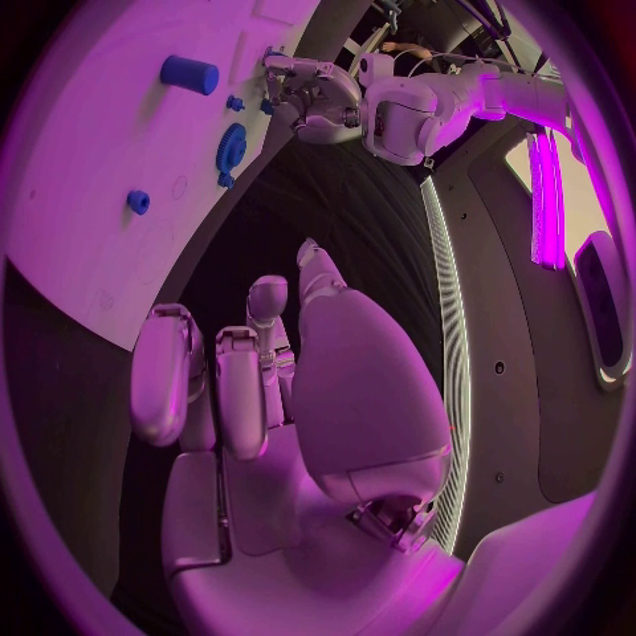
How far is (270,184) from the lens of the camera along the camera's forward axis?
2.115 feet

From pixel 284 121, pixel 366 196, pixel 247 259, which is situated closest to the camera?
pixel 284 121

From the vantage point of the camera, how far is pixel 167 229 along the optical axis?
0.505 feet

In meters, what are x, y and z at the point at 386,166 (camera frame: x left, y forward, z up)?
(-0.791, 1.588, 1.325)

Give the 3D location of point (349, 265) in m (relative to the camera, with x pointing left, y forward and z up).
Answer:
(-0.166, 0.812, 0.196)

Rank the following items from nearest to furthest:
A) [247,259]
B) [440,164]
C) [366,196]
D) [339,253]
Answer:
[247,259]
[339,253]
[366,196]
[440,164]

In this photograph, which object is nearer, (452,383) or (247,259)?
(247,259)

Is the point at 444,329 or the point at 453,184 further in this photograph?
the point at 453,184

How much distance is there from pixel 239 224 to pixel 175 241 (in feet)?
1.30

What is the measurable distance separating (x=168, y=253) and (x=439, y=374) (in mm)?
1559

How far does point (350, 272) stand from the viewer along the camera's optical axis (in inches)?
31.85

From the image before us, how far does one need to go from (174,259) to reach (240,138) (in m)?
0.16

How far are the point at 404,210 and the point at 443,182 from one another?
133.0 centimetres

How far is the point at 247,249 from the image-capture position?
0.54m

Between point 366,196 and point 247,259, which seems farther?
point 366,196

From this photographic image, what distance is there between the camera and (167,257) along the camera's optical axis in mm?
177

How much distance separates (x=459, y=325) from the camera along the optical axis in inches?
49.82

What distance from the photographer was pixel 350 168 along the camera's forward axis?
1.08 m

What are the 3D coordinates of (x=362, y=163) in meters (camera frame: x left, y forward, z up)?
(-0.400, 1.230, 1.017)

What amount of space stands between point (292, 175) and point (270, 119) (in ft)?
1.57

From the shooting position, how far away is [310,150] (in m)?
0.87

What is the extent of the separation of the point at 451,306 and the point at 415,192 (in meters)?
1.43

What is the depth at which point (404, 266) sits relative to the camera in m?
1.15
